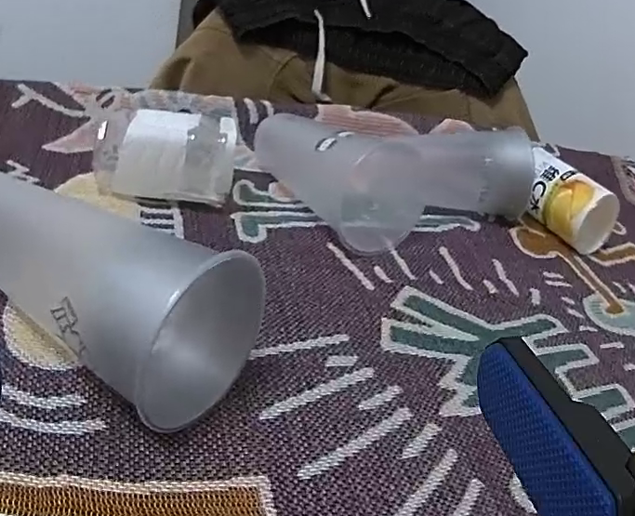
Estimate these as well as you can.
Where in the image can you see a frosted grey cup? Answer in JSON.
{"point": [111, 282]}
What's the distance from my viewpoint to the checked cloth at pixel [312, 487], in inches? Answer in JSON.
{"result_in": null}
